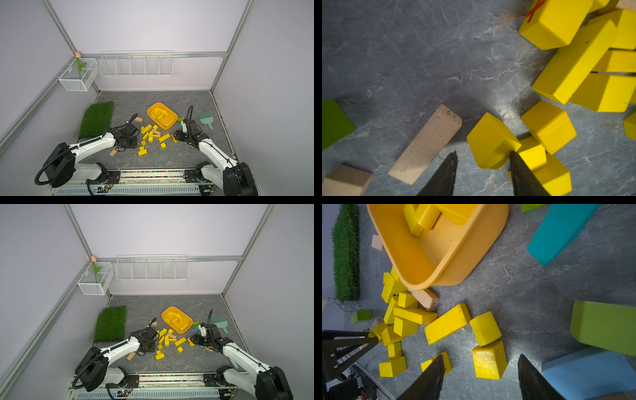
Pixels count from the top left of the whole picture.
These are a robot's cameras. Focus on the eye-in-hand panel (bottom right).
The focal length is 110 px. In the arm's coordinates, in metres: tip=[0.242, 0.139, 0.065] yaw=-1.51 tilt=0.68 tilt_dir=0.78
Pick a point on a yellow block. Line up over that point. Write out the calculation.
Yellow block: at (489, 360)
Spot straight below the gripper: (492, 350)
Offset right in the image ≈ -0.003 m
Offset up in the image ≈ -0.010 m
Image right, in the arm's axes = (cos(yaw), sin(yaw)) = (cos(-1.51), sin(-1.51)) = (0.061, -0.998)
Image up, in the arm's axes = (-sin(yaw), cos(yaw)) = (0.998, 0.061)
Move = offset right × image right + offset up × image up = -0.003 × (0.061, -0.998) + (-0.010) × (0.998, 0.061) = (-0.010, 0.002) m
Target = tip + move = (0.242, 0.139) + (-0.010, 0.002) = (0.232, 0.141) m
Length of the move = √((-0.010)² + 0.002²) = 0.010 m
Lined up before moving (within 0.02 m)? 0.010 < 0.02, so yes
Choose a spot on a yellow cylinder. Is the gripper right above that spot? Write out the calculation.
Yellow cylinder: at (485, 330)
Spot straight below the gripper: (492, 350)
Offset right in the image ≈ -0.009 m
Offset up in the image ≈ 0.019 m
Image right, in the arm's axes = (cos(yaw), sin(yaw)) = (cos(-1.51), sin(-1.51)) = (0.061, -0.998)
Image up, in the arm's axes = (-sin(yaw), cos(yaw)) = (0.998, 0.061)
Move = offset right × image right + offset up × image up = -0.009 × (0.061, -0.998) + 0.019 × (0.998, 0.061) = (0.018, 0.010) m
Target = tip + move = (0.242, 0.139) + (0.018, 0.010) = (0.260, 0.149) m
Length of the move = √(0.018² + 0.010²) = 0.021 m
Lined up (within 0.02 m)? 0.021 ≥ 0.02, so no
